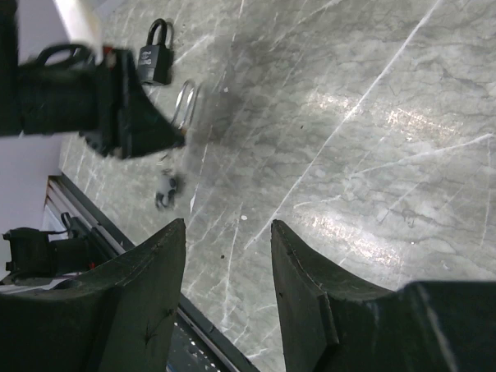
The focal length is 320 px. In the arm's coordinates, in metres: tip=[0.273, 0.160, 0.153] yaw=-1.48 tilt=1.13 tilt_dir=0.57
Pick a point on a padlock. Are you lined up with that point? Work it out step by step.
Padlock: pixel (155, 57)
Spot straight below the gripper: (364, 217)
Offset right in the picture ≈ -0.259 m
Offset up in the picture ≈ 0.202 m
Picture right, in the arm's axes = (cos(yaw), sin(yaw)) = (cos(-1.48), sin(-1.48)) = (0.091, -0.996)
Picture up, in the arm's axes = (-sin(yaw), cos(yaw)) = (0.996, 0.091)
Move = offset right * picture right + offset up * picture up = -0.259 * (0.091, -0.996) + 0.202 * (0.996, 0.091) = (0.178, 0.276) m
Target = tip + move = (0.273, 0.160) + (0.178, 0.276) = (0.451, 0.436) m
Distance to move = sqrt(0.178^2 + 0.276^2) = 0.328 m
Lined up (within 0.02 m)? 0.328 >= 0.02, so no
